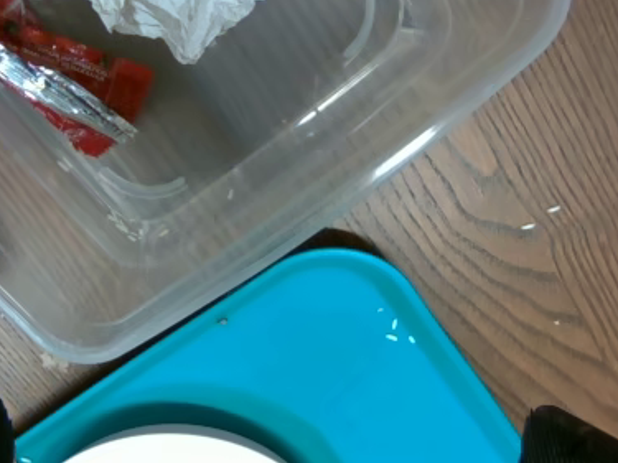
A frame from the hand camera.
In camera coordinates, the point at column 482, row 252 has a depth of 11.1 inches.
The point at column 208, row 201 lies at roughly 10.1 inches from the camera.
The point at column 351, row 425 sits 11.9 inches from the camera.
